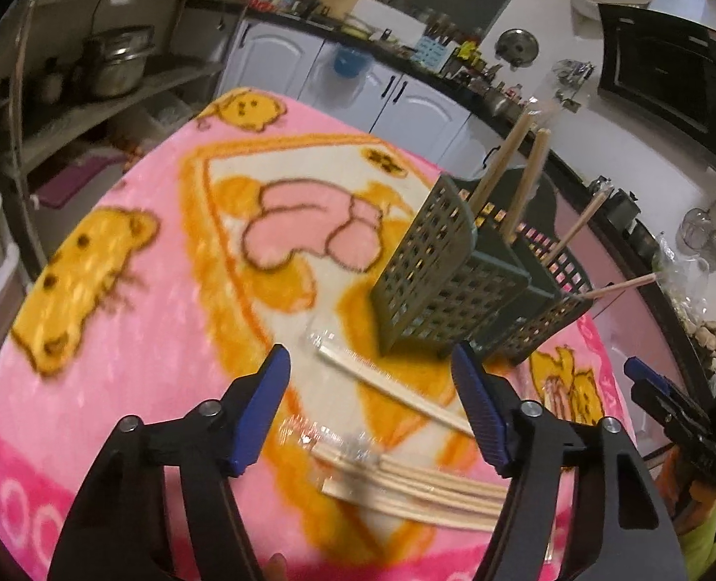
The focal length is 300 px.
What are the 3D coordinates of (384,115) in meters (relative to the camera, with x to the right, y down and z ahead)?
(0.128, -0.868, 1.300)

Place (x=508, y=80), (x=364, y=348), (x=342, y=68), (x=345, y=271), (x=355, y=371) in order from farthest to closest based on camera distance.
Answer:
(x=508, y=80) > (x=342, y=68) > (x=345, y=271) > (x=364, y=348) > (x=355, y=371)

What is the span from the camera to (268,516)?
0.120 meters

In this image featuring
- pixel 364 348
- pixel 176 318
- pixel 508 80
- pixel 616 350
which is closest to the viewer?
pixel 176 318

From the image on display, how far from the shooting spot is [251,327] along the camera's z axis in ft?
0.628

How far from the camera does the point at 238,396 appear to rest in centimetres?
8.2

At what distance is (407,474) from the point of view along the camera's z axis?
6.43 inches

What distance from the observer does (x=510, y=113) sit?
1.239 metres

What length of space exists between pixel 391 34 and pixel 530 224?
1.862 meters

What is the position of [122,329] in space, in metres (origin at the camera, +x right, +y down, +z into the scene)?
(-0.147, 0.026, 0.144)

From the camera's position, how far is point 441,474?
0.170 m

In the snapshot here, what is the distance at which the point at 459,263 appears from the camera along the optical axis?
0.526 ft

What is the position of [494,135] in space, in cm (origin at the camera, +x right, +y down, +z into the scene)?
(58.7, -66.3, 106.5)

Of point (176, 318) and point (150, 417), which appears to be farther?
point (176, 318)

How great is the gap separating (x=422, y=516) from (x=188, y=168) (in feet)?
1.200

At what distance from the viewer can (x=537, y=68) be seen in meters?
1.347

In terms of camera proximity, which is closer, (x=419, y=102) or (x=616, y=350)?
(x=616, y=350)

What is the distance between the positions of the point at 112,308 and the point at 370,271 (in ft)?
0.723

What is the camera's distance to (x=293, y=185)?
0.315 m

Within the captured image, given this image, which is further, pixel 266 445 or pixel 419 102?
pixel 419 102

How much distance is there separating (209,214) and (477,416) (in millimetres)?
250

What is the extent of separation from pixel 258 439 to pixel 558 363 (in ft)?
1.241

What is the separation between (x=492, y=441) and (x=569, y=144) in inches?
71.95
